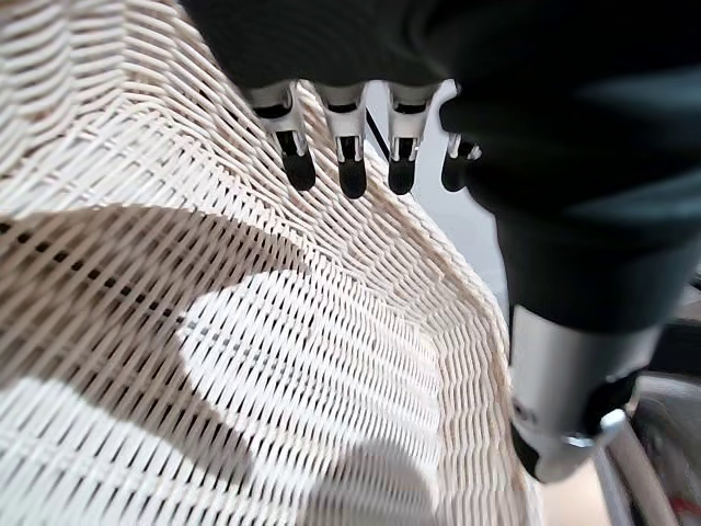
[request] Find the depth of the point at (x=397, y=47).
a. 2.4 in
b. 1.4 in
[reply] a
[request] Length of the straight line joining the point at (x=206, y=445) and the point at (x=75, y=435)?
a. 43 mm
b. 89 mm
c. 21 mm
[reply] a
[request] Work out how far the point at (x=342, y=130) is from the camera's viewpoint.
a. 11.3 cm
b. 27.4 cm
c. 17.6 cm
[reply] a
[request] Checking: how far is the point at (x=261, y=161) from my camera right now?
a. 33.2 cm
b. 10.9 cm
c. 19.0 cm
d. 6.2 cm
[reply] c
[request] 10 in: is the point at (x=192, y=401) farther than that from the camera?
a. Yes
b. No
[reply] b
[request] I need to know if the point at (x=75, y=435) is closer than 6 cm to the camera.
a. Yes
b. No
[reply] b
